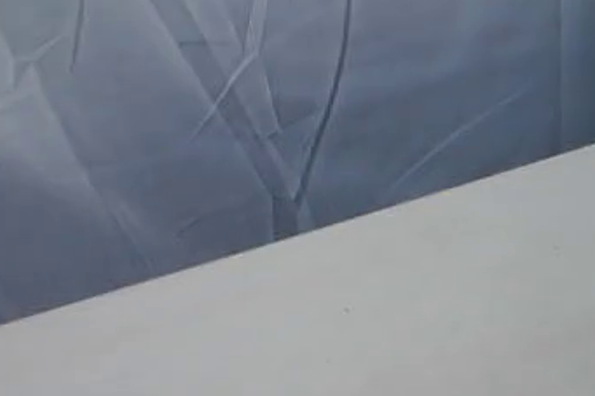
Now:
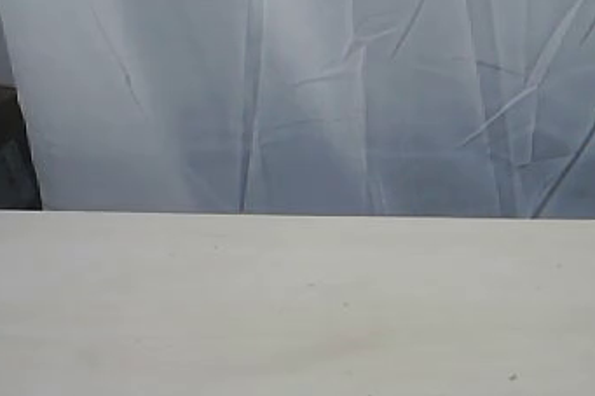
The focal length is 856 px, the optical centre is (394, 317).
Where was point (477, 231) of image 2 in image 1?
[242, 276]
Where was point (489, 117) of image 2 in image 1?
[216, 97]
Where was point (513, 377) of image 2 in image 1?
out of view
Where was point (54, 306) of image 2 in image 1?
out of view
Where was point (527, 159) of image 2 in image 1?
[276, 128]
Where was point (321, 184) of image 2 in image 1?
[48, 223]
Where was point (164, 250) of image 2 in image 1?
out of view
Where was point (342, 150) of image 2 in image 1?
[58, 182]
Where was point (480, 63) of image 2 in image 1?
[183, 44]
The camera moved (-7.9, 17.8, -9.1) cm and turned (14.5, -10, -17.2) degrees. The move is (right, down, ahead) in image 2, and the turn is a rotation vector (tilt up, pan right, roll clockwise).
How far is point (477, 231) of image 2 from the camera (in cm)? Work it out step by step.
Match in image 1: (242, 276)
Lens distortion: small
With the camera's turn undone = (242, 276) rotated by (-14.5, 10, 17.2) degrees = (377, 470)
Disparity in y = 470 - 231 = 239 px
Pixels from centre = 470 - 317 = 153 px
Depth = (focal length * move down - pixels from centre * move ahead) / disparity = (856 * 17.8 - 153 * (-9.1)) / 239 = (15236.8 - (-1392.3)) / 239 = 16629.1 / 239 = 69.6 cm
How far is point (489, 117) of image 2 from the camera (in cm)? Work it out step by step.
Match in image 1: (216, 97)
Lens distortion: small
With the camera's turn undone = (216, 97) rotated by (-14.5, 10, 17.2) degrees = (407, 299)
Disparity in y = 299 - 117 = 182 px
Pixels from centre = 299 - 317 = -18 px
Depth = (focal length * move down - pixels from centre * move ahead) / disparity = (856 * 17.8 - (-18) * (-9.1)) / 182 = (15236.8 - 163.8) / 182 = 15073 / 182 = 82.8 cm
